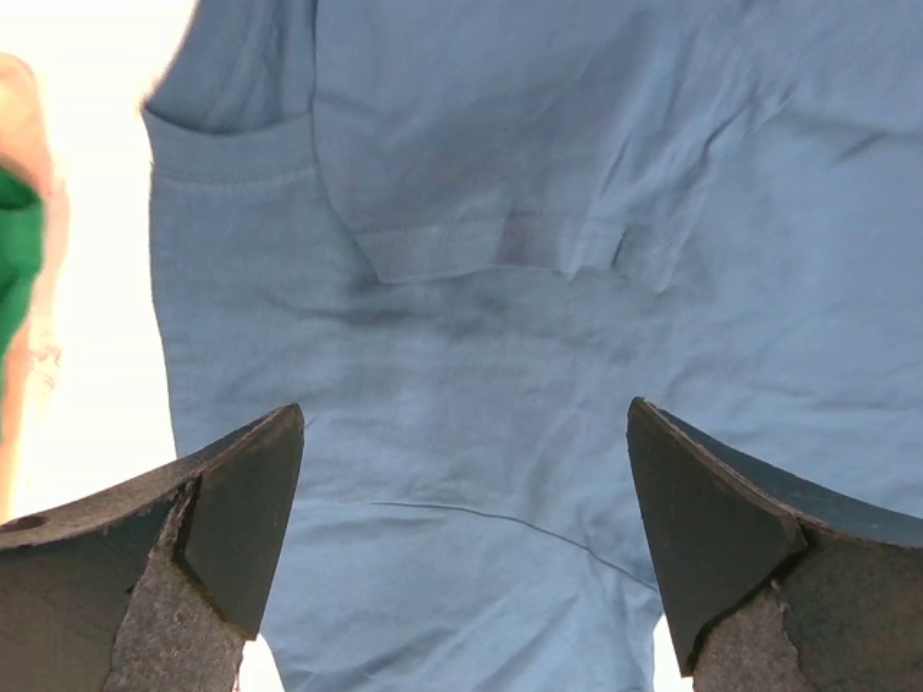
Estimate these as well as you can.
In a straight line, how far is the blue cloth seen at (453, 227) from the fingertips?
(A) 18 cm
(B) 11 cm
(B) 11 cm
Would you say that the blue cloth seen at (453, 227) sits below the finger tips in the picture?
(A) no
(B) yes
(A) no
